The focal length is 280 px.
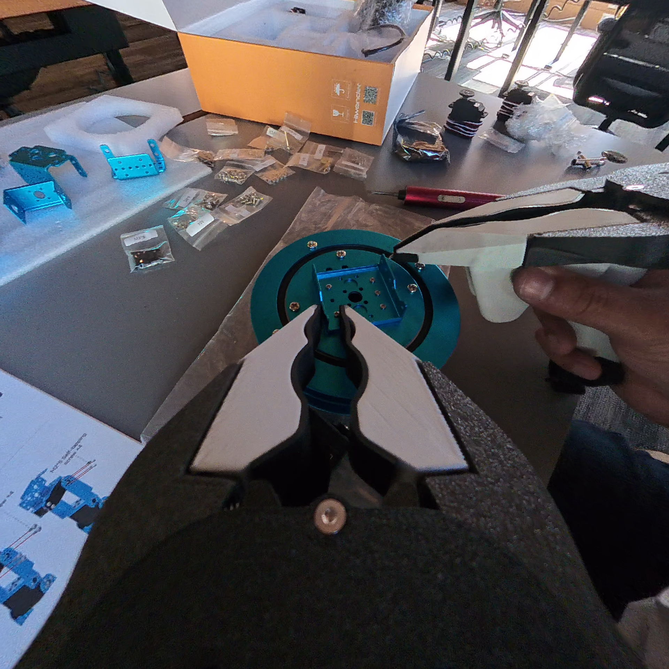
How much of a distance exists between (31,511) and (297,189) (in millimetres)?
358

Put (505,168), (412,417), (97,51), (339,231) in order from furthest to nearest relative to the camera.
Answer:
(97,51) > (505,168) > (339,231) > (412,417)

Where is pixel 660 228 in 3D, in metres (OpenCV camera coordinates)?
(0.127, -0.042, 0.110)

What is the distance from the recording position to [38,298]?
0.800ft

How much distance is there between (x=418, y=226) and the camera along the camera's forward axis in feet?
1.014

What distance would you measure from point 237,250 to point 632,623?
51.6cm

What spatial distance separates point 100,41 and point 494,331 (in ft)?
4.510

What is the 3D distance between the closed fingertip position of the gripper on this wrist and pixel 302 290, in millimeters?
25

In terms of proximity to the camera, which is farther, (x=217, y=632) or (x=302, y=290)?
(x=302, y=290)

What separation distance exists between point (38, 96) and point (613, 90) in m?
3.558

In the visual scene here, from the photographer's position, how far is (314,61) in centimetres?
34.2

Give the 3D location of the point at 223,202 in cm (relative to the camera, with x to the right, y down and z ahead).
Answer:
(-12.8, -15.1, 32.2)

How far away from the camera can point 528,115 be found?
40.8cm

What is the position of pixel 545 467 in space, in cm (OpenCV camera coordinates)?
(14.5, 9.1, 19.2)

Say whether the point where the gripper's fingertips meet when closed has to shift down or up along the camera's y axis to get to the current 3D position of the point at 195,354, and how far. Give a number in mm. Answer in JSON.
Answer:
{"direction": "down", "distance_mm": 31}

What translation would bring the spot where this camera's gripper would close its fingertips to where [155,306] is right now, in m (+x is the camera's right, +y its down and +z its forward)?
(-0.156, -0.010, 0.092)

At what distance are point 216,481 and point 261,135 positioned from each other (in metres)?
0.475

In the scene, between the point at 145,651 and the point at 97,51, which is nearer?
the point at 145,651

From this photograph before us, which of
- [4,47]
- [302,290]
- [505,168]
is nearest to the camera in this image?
[302,290]

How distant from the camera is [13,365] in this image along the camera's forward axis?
212mm

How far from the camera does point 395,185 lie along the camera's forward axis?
0.354 m

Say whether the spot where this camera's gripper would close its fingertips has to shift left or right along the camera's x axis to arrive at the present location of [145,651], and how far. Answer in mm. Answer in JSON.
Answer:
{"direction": "left", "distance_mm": 25}

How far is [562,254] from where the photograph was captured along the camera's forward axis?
125 millimetres

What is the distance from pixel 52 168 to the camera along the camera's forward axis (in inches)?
13.07

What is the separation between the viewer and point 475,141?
0.425 meters

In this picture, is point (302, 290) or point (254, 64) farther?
point (254, 64)

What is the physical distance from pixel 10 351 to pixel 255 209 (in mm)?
245
